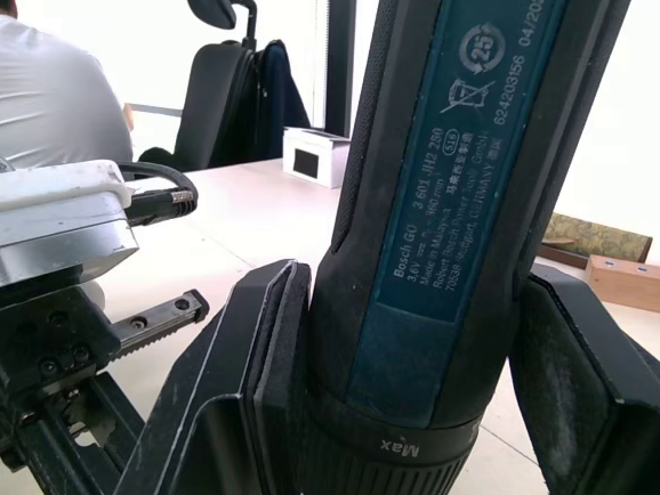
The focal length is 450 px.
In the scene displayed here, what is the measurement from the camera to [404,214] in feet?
0.214

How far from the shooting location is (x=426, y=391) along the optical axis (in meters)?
0.074

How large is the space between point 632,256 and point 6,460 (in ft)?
1.901

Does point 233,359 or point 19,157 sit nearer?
point 233,359

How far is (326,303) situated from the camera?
0.250 feet

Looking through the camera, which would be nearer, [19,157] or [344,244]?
[344,244]

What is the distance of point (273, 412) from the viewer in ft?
0.188

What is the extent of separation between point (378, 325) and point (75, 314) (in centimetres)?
11.2

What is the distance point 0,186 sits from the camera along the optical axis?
0.099 meters

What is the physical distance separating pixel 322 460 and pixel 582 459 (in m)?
0.046

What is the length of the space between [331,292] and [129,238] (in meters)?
0.071

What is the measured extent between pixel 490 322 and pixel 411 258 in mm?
17

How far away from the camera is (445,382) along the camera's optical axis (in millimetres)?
73

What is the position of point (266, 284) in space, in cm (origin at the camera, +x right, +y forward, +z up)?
(-1.1, 7.5, -0.6)

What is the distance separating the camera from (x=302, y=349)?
0.235 ft

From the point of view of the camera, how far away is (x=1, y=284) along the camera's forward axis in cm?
9.8

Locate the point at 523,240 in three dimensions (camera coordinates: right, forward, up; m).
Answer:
(0.029, 0.066, 0.001)

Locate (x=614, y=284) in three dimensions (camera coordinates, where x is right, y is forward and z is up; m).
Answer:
(0.273, 0.419, -0.036)

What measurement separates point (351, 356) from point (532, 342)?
0.100ft

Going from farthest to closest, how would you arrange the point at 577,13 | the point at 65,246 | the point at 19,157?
the point at 19,157, the point at 65,246, the point at 577,13

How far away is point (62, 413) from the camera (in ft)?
0.448

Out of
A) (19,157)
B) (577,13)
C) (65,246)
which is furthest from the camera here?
(19,157)

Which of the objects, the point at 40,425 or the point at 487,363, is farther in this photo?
the point at 40,425
